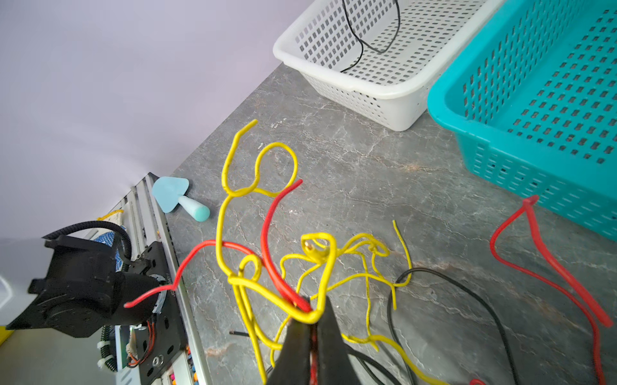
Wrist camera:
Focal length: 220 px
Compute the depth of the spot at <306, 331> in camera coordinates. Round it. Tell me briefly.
7 cm from the camera.
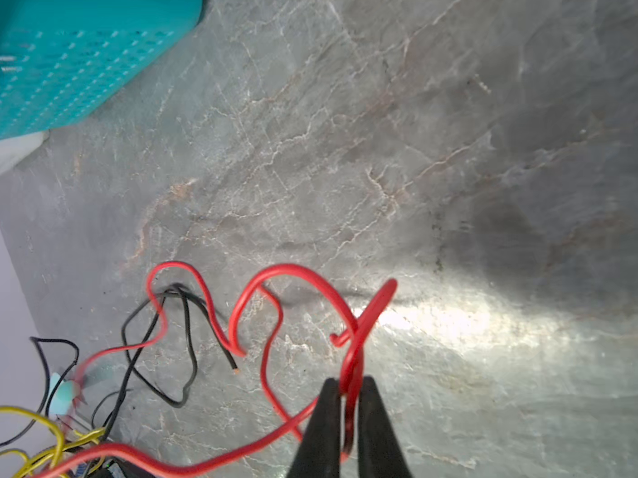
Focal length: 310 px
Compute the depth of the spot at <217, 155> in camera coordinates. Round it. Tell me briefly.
19 cm from the camera.
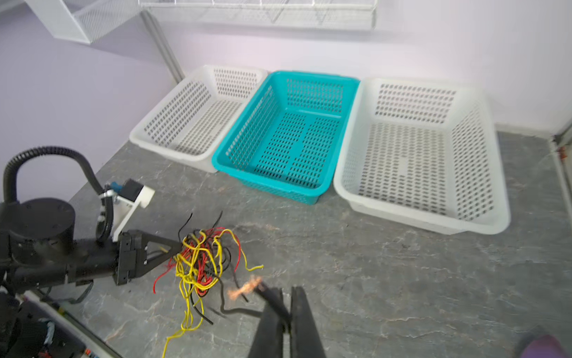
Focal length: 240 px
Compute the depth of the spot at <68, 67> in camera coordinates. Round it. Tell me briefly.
63 cm from the camera.
